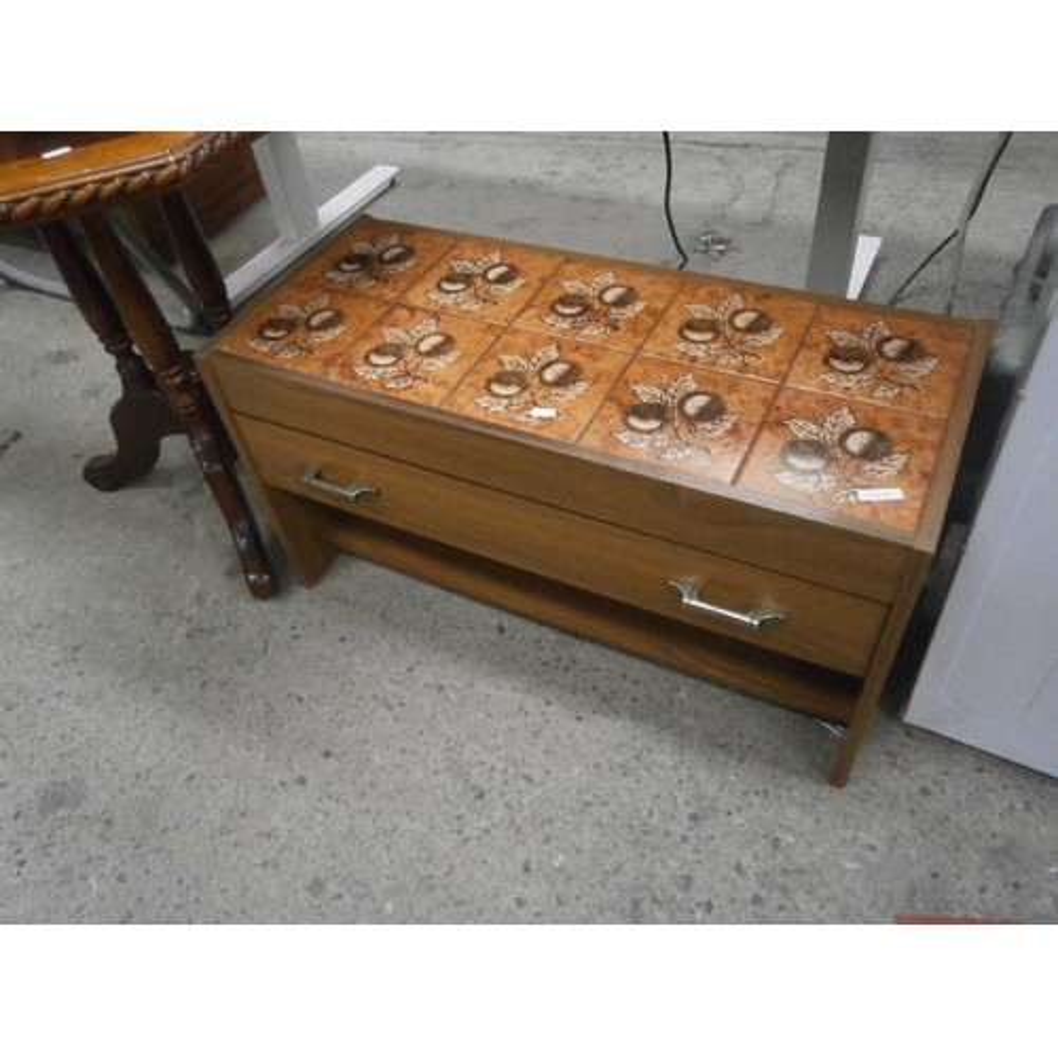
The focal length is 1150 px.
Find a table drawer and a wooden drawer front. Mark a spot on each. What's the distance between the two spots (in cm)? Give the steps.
Table drawer: at (574, 551), depth ~ 129.6 cm
Wooden drawer front: at (572, 483), depth ~ 121.1 cm
Offset in the image plane ~ 7.3 cm
Depth offset = 129.6 - 121.1 = 8.5 cm
Total distance = sqrt(offset in the image plane**2 + depth offset**2) = sqrt(7.3**2 + 8.5**2) = 11.2 cm
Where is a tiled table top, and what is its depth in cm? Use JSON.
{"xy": [629, 365], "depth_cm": 127.9}
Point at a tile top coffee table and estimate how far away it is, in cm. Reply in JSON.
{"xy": [612, 447], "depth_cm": 118.8}
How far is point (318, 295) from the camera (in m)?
1.43
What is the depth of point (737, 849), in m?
1.33
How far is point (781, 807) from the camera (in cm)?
136.4
